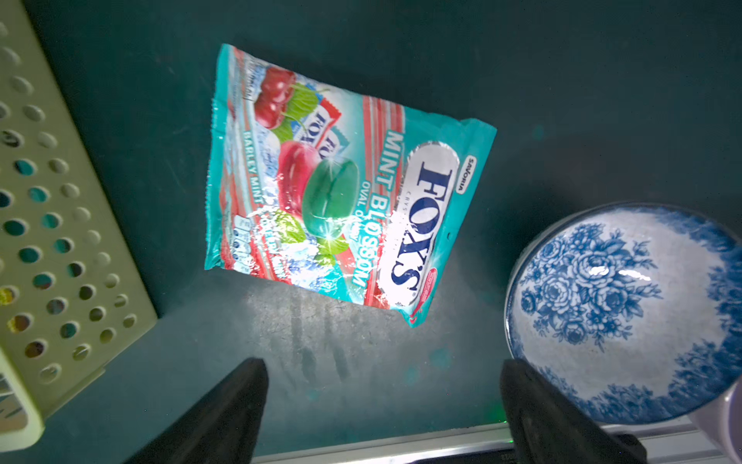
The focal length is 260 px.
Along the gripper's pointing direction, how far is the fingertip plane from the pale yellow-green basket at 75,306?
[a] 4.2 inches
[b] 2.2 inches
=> b
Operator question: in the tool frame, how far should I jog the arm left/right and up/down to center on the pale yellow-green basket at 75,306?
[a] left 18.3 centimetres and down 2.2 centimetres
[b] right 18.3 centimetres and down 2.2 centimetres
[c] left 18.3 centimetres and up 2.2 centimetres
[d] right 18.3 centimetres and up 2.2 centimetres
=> a
